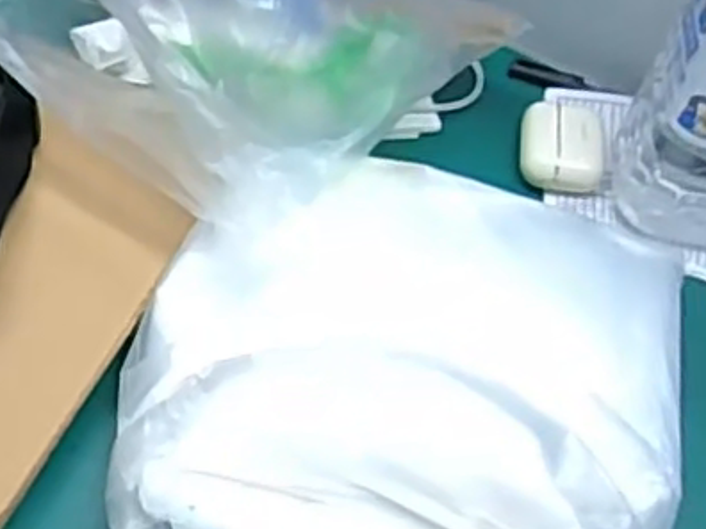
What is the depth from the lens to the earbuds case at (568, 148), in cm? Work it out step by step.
Edge pixels: (562, 101), (562, 193)
True size across the line of sight ≈ 5.0 cm
Size in the image = 193 - 101 = 92 px
Focal length ≈ 1060 px
Distance = focal length * true size / size in the image = 1060 * 5.0 / 92 = 57.6 cm
